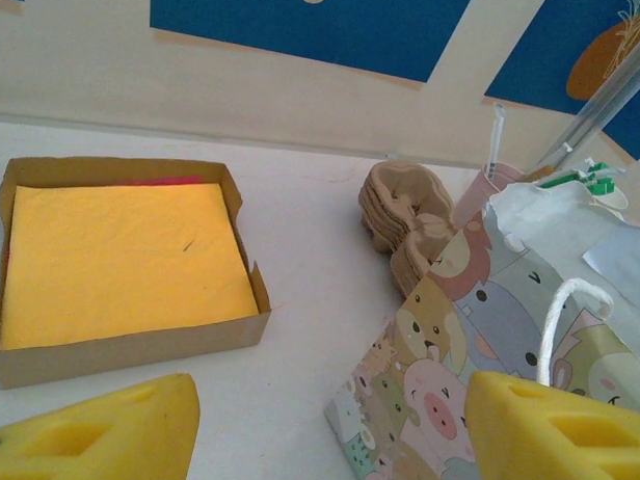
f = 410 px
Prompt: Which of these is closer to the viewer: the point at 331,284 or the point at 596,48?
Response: The point at 331,284

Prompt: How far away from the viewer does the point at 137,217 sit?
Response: About 427 millimetres

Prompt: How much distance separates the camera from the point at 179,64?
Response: About 534 millimetres

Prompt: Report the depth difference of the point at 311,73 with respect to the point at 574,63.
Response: About -117 millimetres

